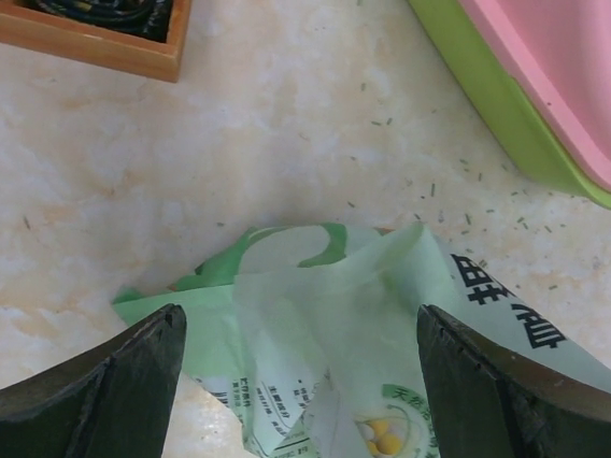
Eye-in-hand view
How far left/right must the TCP travel to sit in line with the litter box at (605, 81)? Right: 6.6 inches
What's the range from the camera to the litter box? 10.0 inches
